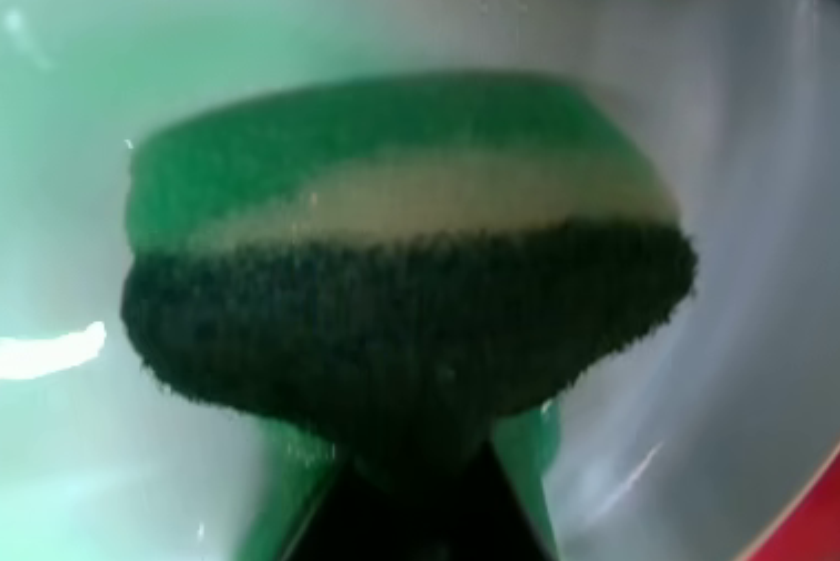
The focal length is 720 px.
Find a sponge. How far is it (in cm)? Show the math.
Location: (411, 247)
Opposite edges: (376, 80), (439, 478)
Apparent size = √((439 − 376)² + (478 − 80)²) = 403 px
Physical size ≈ 4.4 cm
Depth = focal length × physical size ÷ apparent size = 720 × 4.4 ÷ 403 = 7.9 cm
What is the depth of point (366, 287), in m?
0.074
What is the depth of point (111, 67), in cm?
7.4
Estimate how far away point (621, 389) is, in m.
0.119
